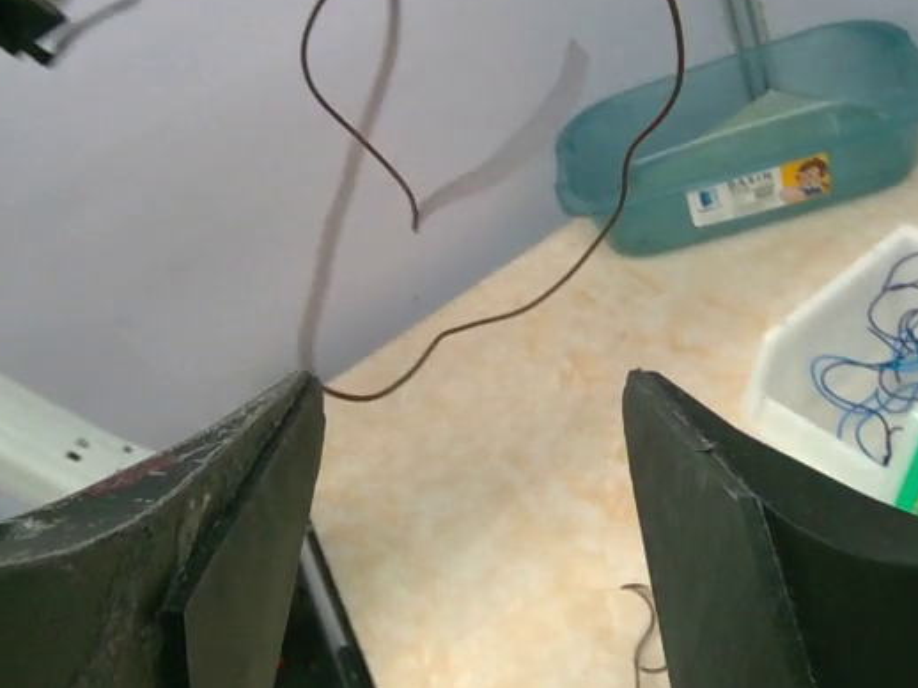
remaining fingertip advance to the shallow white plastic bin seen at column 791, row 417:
0.17 m
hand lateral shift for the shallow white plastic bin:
right 0.19 m
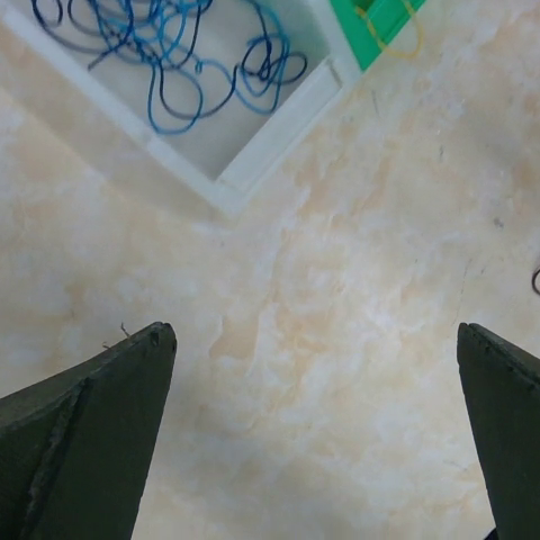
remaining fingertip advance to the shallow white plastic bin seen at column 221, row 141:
0.19 m
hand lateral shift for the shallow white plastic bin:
left 0.06 m
